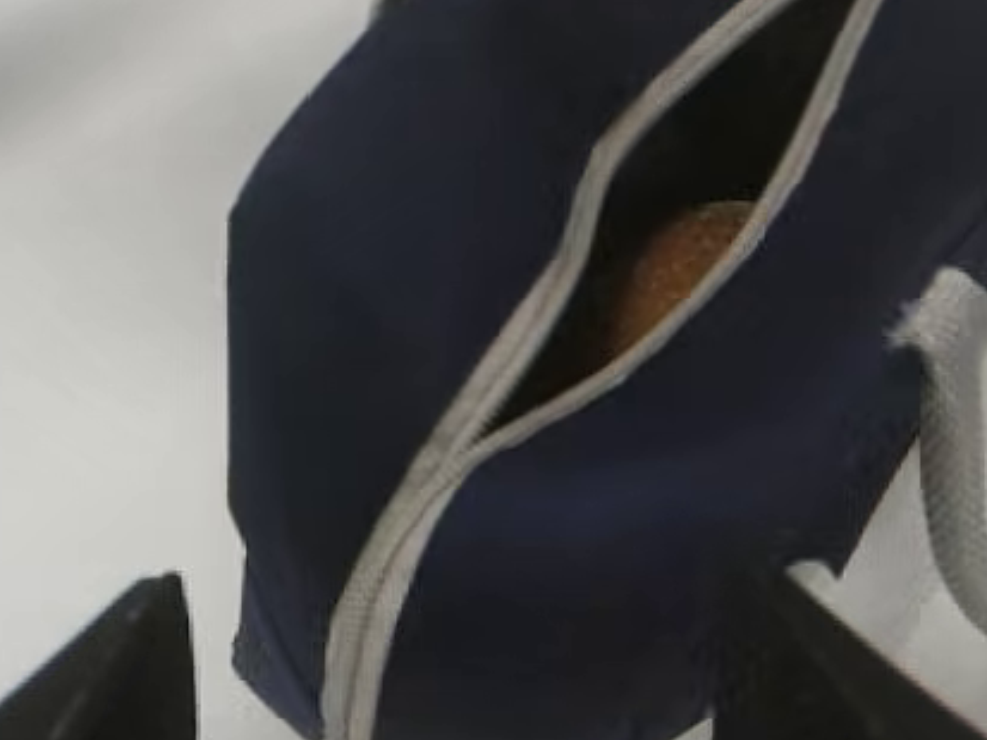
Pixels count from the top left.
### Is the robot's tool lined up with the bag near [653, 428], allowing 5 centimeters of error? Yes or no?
yes

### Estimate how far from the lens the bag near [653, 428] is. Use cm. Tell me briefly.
Depth: 18 centimeters.

